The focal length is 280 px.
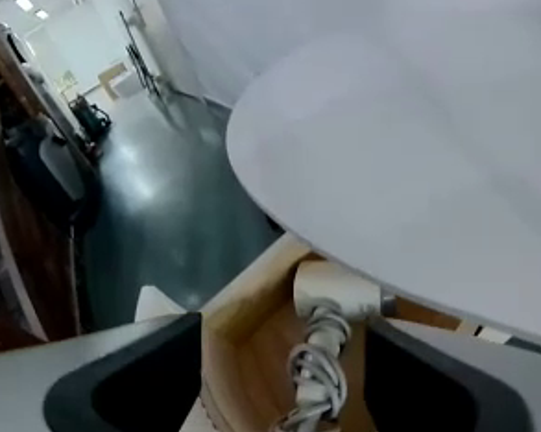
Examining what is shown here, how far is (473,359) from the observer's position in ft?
0.18

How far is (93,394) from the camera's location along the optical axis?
0.05 meters

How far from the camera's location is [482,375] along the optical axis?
0.154 feet

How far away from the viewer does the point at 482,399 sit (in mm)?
42

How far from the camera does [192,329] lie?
8.6 centimetres

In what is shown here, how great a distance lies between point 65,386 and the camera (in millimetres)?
45
